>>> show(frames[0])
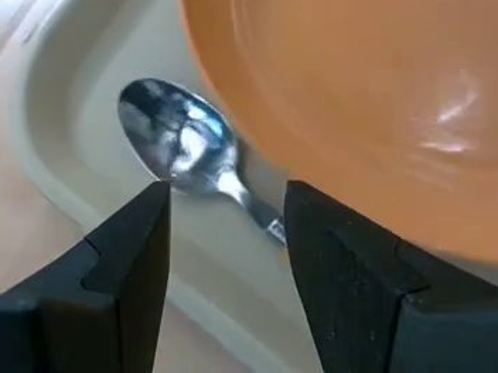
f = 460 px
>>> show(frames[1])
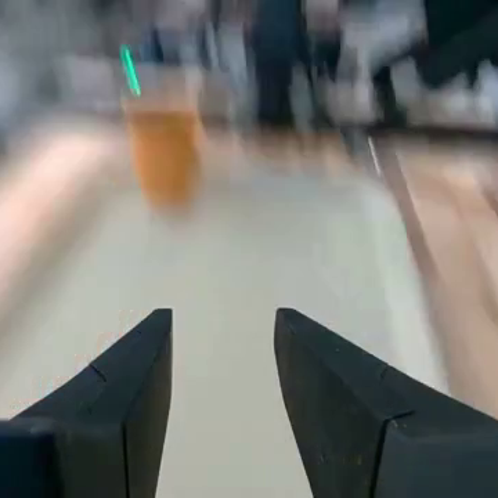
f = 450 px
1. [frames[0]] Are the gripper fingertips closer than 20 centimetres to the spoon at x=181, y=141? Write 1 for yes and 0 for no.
1
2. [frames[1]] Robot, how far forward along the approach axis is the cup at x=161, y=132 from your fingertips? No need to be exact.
Estimated 39 centimetres.
